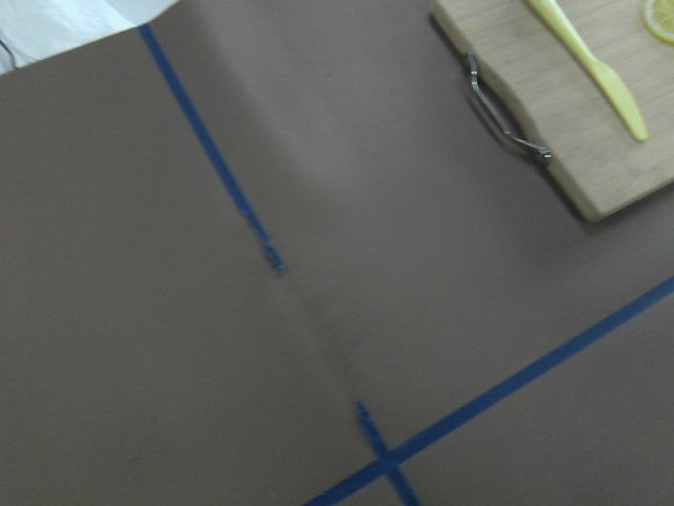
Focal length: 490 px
The distance from the camera to the spot at pixel (190,238) is 36.8 cm.
Along the camera's viewing axis, the spot at pixel (582,192) is 38.6 cm out.
As for the spot at pixel (543,470) and the spot at pixel (542,86), the farther away is the spot at pixel (542,86).
The estimated depth of the spot at pixel (643,30) from the camera is 44.0 cm.
The camera's distance to the spot at pixel (494,381) comes out to 34.6 cm.
The camera's distance to the spot at pixel (482,333) comes out to 35.6 cm.
